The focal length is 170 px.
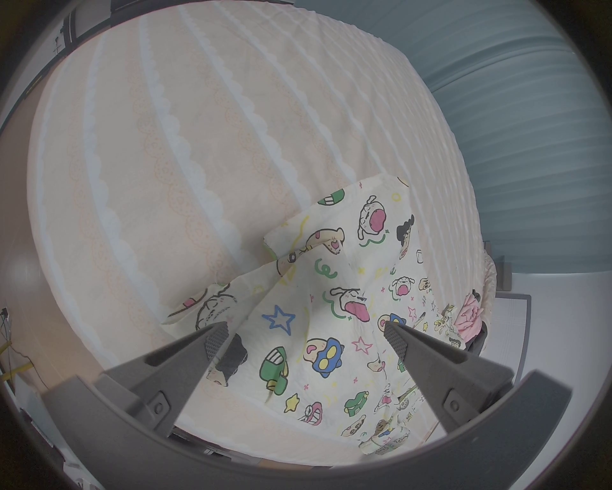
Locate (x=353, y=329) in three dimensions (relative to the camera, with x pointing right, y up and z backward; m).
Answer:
(0.051, -0.090, -0.162)

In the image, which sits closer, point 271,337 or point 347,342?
point 271,337

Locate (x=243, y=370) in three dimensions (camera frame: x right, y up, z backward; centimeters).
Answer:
(-5.0, -10.0, -10.7)

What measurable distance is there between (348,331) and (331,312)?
3.5 cm

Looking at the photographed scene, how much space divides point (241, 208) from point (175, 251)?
6.2 centimetres

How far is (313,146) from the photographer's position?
0.169 m

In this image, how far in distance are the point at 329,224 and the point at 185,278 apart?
0.459 ft

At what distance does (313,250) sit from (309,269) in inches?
0.69

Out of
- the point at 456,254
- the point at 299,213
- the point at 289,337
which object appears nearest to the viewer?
the point at 289,337

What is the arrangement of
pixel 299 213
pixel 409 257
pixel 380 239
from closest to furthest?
pixel 299 213 → pixel 380 239 → pixel 409 257

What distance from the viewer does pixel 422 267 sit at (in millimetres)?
241

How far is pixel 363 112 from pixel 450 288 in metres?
0.492

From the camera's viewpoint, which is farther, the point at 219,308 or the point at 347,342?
the point at 347,342

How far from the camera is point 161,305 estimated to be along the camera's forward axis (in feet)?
0.308

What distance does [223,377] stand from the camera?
10.1cm

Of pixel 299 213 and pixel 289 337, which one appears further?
pixel 299 213

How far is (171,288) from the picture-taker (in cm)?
9.9

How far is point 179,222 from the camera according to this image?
105 mm

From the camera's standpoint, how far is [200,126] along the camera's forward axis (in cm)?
11.2

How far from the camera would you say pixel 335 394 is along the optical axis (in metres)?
0.152

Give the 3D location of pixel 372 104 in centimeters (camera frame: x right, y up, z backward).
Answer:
(12.5, 26.3, -23.8)

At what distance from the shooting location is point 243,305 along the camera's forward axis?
0.381ft

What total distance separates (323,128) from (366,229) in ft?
0.444
